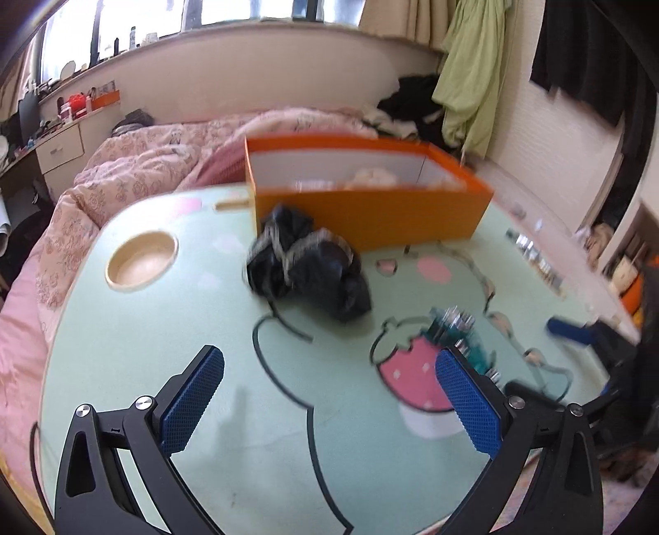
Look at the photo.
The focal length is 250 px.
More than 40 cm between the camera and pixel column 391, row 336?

no

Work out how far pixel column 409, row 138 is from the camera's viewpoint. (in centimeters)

about 108.4 cm

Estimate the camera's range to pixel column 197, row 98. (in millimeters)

about 955 mm

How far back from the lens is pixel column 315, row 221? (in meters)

about 0.174 m

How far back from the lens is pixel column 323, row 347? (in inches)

about 6.0 in

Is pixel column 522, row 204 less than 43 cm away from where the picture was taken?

no

